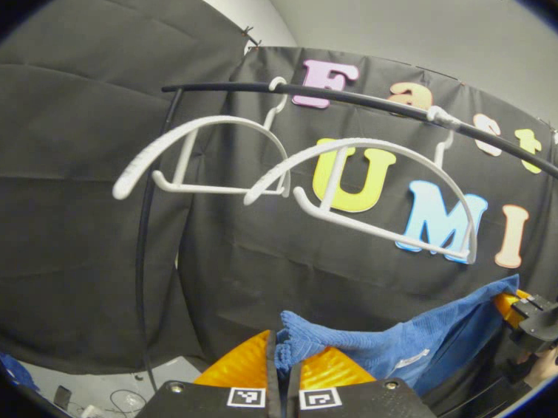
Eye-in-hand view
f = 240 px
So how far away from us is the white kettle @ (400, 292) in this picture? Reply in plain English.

I don't see any white kettle in this image.

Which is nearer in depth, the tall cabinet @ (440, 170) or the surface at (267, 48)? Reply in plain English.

I don't see any tall cabinet in this image.

Find the depth of the black rail @ (396, 108). Reply in plain English.

The range from the camera to the black rail @ (396, 108) is 249mm.

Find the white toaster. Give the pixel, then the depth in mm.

I don't see a white toaster.

Tell me how far into the scene the surface at (443, 193) sits, measured from the camera. Reply in plain English.

The estimated depth of the surface at (443, 193) from the camera is 780mm.

The surface at (299, 337) or the surface at (224, 86), farther from camera? Reply in plain English.

Between the surface at (299, 337) and the surface at (224, 86), the more distant from the lens is the surface at (224, 86).

